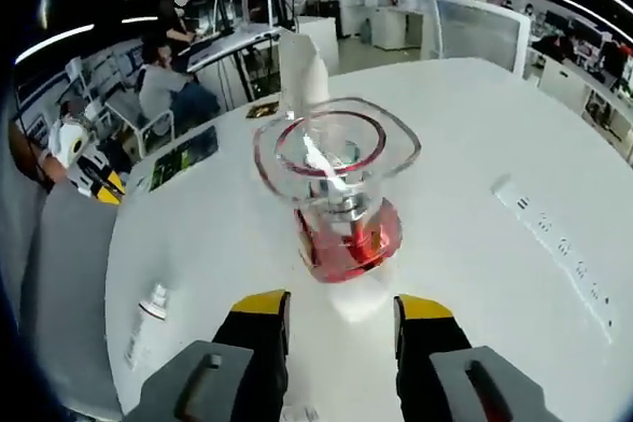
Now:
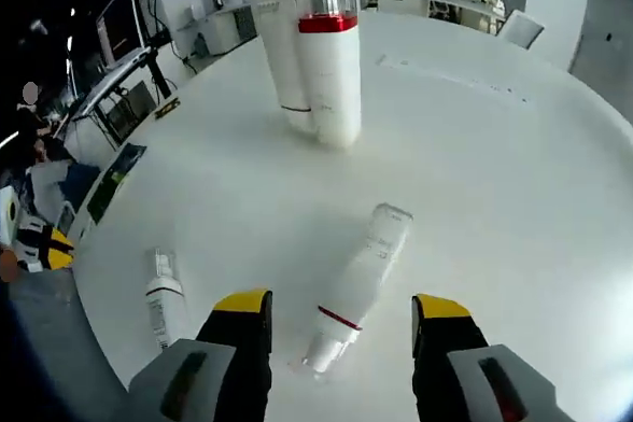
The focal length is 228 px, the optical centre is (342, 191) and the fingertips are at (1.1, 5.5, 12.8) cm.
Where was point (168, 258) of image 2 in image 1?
[165, 291]
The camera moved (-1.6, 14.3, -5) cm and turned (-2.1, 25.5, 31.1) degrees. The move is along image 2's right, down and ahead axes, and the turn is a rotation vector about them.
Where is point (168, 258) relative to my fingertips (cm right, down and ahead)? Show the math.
Match in image 1: (165, 291)
Lens distortion: too large to triangulate
Depth ≈ 14.4 cm
Right of the camera ≈ -14.7 cm
Down from the camera ≈ 5.7 cm
Offset = (right, down, depth) − fingertips = (-14.7, 5.7, 14.4) − (1.1, 5.5, 12.8) = (-15.8, 0.2, 1.6) cm
If I closed now, would that point be between the fingertips? no
